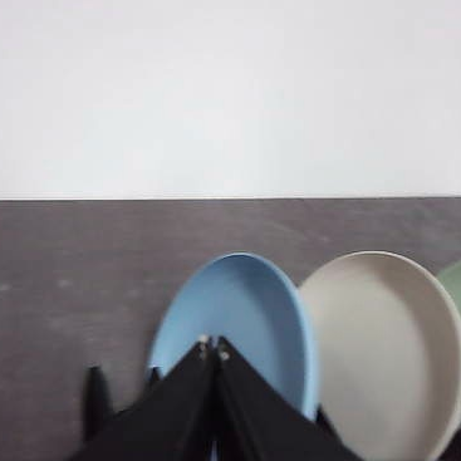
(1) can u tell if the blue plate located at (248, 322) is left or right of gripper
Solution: For the blue plate located at (248, 322), it's right.
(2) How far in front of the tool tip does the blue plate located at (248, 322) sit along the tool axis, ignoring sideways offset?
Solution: Around 29.3 cm forward.
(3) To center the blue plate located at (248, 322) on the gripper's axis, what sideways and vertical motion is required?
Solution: Shift 2.8 cm right and 15.1 cm down.
